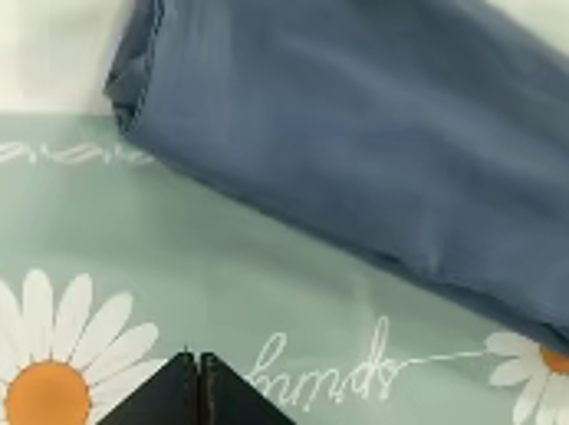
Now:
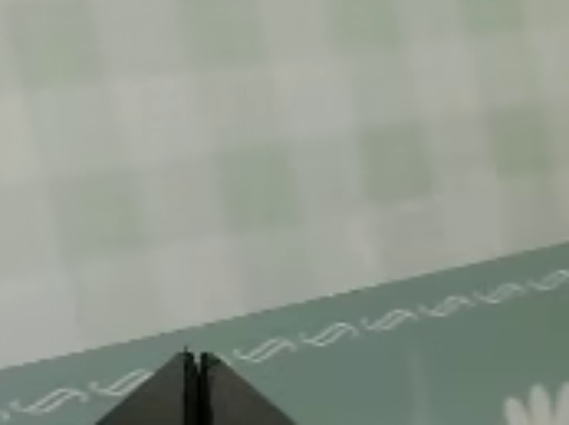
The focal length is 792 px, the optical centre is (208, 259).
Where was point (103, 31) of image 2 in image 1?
out of view
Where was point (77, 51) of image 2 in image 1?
out of view
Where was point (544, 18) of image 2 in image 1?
out of view
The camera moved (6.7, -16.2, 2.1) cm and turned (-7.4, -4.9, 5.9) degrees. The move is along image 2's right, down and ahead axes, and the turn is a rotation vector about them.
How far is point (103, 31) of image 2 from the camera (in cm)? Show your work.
Match in image 1: out of view, so can't triangulate
Depth ≈ 35.7 cm
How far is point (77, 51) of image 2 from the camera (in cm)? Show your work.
Match in image 1: out of view, so can't triangulate
Depth ≈ 35.3 cm
